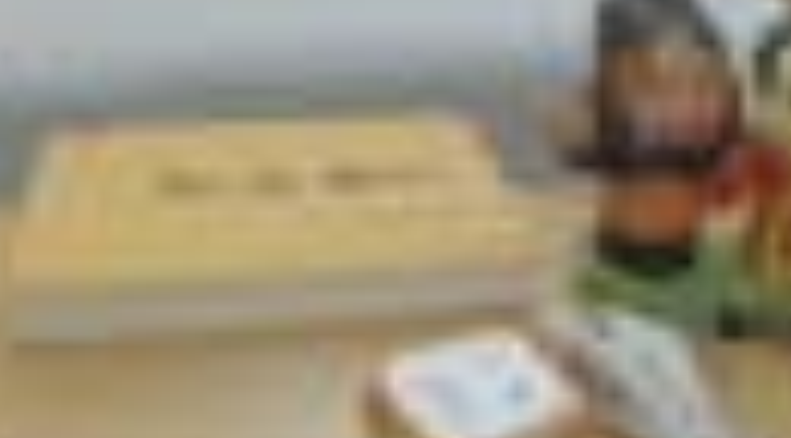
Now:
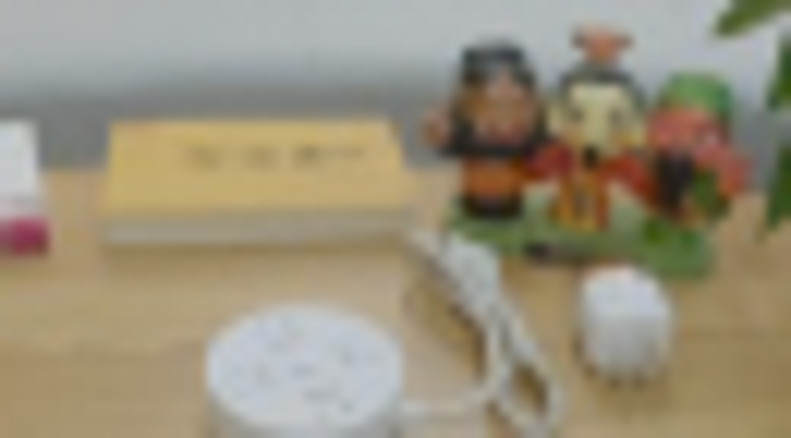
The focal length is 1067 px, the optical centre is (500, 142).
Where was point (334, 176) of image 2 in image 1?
[390, 210]
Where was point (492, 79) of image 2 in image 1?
[657, 39]
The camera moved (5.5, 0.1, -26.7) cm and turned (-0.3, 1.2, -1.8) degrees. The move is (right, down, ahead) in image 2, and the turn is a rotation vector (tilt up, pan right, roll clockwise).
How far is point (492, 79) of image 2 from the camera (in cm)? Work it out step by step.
Same point in image 1: (657, 39)
Lens distortion: small
Corrected for the turn = (657, 39) rotated by (0.3, -1.2, 1.8) degrees = (638, 38)
Disparity in x = 638 − 492 = 146 px
Pixels from centre = 638 − 500 = 138 px
Depth = (focal length × move right − pixels from centre × move ahead) ÷ disparity = (1067 × 5.5 − 138 × (-26.7)) ÷ 146 = (5868.5 − (-3684.6)) ÷ 146 = 9553.1 ÷ 146 = 65.4 cm
